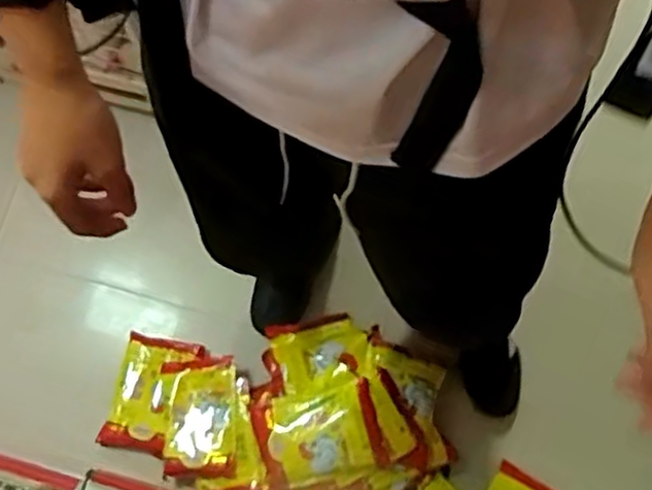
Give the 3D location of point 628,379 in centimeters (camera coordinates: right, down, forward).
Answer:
(18.6, 8.2, 45.1)

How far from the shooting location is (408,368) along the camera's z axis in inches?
51.26

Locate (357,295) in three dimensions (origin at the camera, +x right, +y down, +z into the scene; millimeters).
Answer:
(62, 100, 1417)

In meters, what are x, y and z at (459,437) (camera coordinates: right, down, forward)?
(0.254, 0.367, 1.379)

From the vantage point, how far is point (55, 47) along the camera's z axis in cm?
44.8

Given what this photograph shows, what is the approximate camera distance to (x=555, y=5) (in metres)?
0.443

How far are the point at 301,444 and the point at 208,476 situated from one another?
0.203m

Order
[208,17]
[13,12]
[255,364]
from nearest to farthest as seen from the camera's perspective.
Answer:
[13,12] → [208,17] → [255,364]

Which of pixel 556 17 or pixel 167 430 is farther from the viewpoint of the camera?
pixel 167 430

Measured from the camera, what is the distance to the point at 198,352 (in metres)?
1.370

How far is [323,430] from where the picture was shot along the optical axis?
1.198 m

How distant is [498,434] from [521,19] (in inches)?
41.53

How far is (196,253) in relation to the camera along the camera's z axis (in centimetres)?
147.6

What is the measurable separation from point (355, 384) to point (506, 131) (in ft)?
2.626

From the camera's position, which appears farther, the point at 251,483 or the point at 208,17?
the point at 251,483

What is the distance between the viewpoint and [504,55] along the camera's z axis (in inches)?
17.90

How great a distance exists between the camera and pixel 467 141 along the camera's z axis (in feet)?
1.656

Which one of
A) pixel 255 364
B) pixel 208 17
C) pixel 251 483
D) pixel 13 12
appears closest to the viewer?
pixel 13 12

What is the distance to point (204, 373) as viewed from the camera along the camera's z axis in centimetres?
132.6

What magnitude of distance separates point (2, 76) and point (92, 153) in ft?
4.084

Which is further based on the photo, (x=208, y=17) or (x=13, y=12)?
(x=208, y=17)

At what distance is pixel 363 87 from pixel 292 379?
900mm

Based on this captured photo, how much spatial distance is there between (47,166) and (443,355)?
1.018 meters
